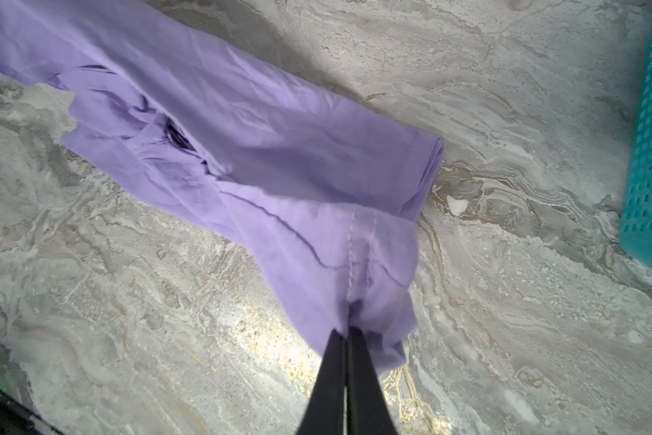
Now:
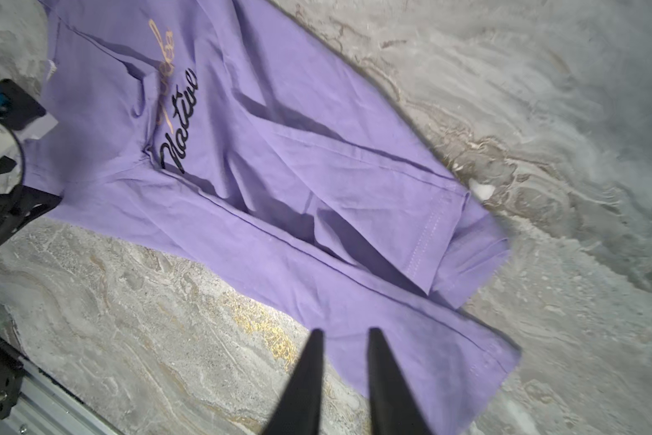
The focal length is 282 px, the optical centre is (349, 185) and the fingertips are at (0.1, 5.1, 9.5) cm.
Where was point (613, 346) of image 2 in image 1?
[584, 325]
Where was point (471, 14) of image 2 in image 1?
[433, 71]
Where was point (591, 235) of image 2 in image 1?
[549, 232]
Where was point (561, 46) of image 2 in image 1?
[502, 89]
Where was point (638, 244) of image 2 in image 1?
[587, 235]
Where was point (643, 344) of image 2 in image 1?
[607, 321]
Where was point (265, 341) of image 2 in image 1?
[281, 364]
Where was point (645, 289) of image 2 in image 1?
[600, 272]
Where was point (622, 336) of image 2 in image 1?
[589, 316]
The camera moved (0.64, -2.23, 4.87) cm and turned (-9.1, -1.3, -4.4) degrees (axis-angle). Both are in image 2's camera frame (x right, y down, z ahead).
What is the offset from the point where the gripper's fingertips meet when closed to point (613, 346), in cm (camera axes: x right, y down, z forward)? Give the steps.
Match in image 1: (584, 325)
Lens distortion: small
With the camera's turn undone = (584, 325) rotated by (9.1, 1.3, 4.4) degrees = (569, 291)
Parallax in y = 291 − 346 = -55 px
Pixels from centre = 291 − 185 = 106 px
Depth = (focal length × move down − pixels from centre × move ahead) ÷ parallax = (282 × (-2.23) − 106 × 4.87) ÷ (-55) = (-628.86 − 516.22) ÷ (-55) = -1145.08 ÷ (-55) = 20.8 cm
Right of the camera ≈ 19.6 cm
Down from the camera ≈ 11.2 cm
Offset = (right, down, depth) − fingertips = (19.6, 11.2, 20.8) − (0.1, 5.1, 9.5) = (19.5, 6.1, 11.3) cm
Between the fingers? no
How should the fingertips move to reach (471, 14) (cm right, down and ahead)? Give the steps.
Match in image 1: (433, 71)
Lens distortion: small, but non-square pixels can throw off triangulation
Depth ≈ 24.0 cm
Right of the camera ≈ 10.5 cm
Down from the camera ≈ -13.6 cm
Offset = (right, down, depth) − fingertips = (10.5, -13.6, 24.0) − (0.1, 5.1, 9.5) = (10.4, -18.7, 14.5) cm
Between the fingers? no
